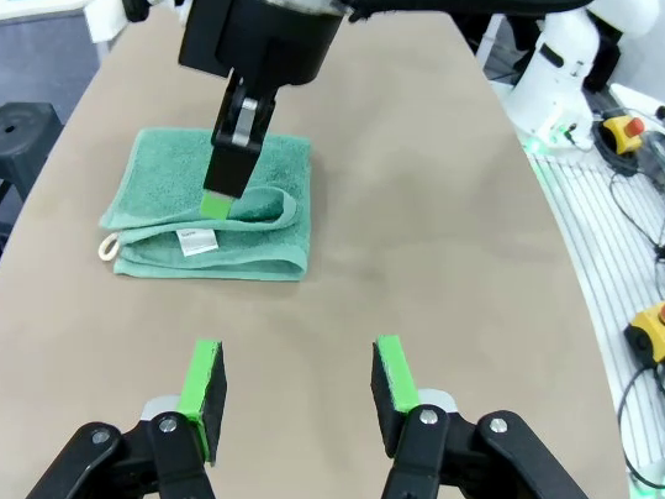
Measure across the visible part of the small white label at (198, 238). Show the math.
Actual size ~ 3.2 cm
Endpoints: (180, 243), (214, 235)
Size in pixels = sqrt((214 - 180)**2 + (243 - 235)**2) = 35 px
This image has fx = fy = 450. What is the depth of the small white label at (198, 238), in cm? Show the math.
Distance from the camera = focal length * actual size / size in pixels = 450 * 3.2 / 35 = 41.1 cm
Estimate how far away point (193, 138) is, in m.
0.474
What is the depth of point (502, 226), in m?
0.461
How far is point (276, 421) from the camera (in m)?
0.315
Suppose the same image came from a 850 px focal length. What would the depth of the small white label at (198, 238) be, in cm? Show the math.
Distance from the camera = focal length * actual size / size in pixels = 850 * 3.2 / 35 = 77.7 cm
